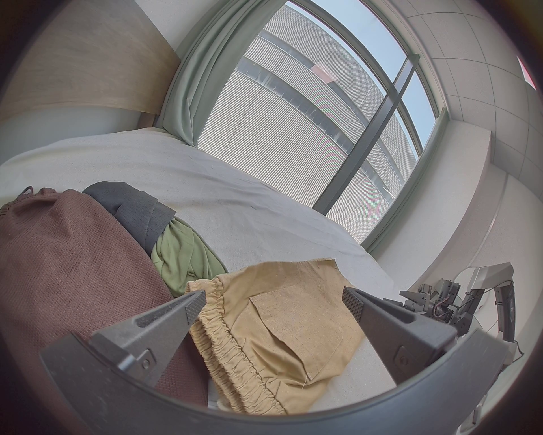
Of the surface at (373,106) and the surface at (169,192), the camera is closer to the surface at (169,192).
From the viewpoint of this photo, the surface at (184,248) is 174 mm away.
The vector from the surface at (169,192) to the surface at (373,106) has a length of 1888 mm.
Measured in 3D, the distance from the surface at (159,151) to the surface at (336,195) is 1437 mm.
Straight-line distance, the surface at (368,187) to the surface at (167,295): 1861 mm.
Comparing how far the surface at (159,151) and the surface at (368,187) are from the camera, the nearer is the surface at (159,151).
